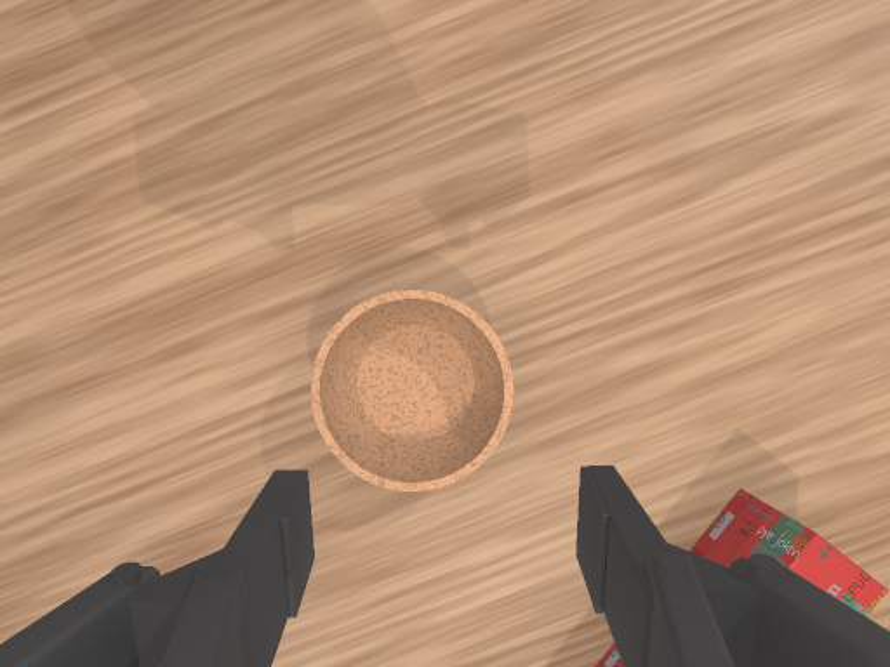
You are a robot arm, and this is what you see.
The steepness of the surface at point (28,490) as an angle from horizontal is 0°.
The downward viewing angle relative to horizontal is 88°.
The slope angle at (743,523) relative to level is 90°.
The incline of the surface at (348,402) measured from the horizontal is 61°.
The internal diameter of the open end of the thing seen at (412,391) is 0.080 meters.
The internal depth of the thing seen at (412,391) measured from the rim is 0.032 meters.
